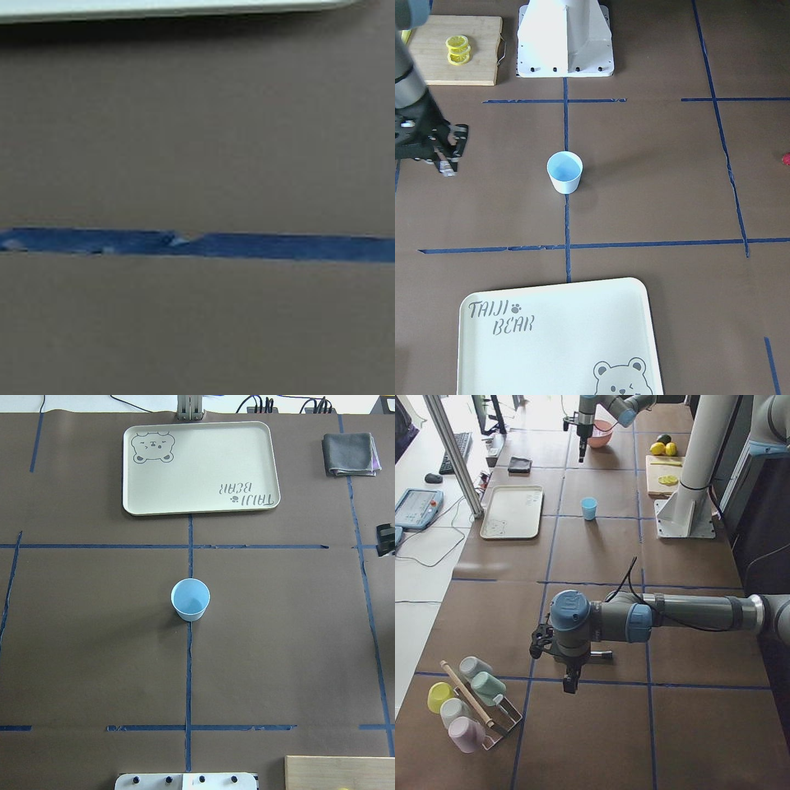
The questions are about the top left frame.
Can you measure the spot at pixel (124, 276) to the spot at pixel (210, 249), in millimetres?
36 mm
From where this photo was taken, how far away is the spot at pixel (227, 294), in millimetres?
331 mm
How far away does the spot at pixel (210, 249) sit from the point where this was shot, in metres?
0.336 m
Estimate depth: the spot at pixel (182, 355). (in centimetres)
33.0 cm
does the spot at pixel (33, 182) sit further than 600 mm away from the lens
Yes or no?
no
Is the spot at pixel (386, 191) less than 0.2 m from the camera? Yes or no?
no
